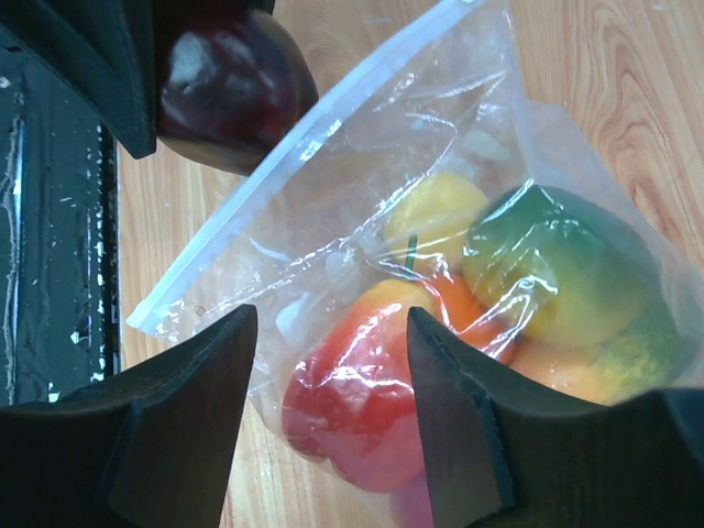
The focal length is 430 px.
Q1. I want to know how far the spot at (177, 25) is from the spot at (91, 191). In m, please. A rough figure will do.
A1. About 0.21 meters.

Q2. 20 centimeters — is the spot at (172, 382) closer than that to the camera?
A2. Yep.

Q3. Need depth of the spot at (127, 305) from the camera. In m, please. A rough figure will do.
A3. Looks like 0.30 meters.

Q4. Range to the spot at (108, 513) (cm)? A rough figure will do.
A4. Around 6 centimeters.

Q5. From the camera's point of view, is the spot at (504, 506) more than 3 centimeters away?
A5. Yep.

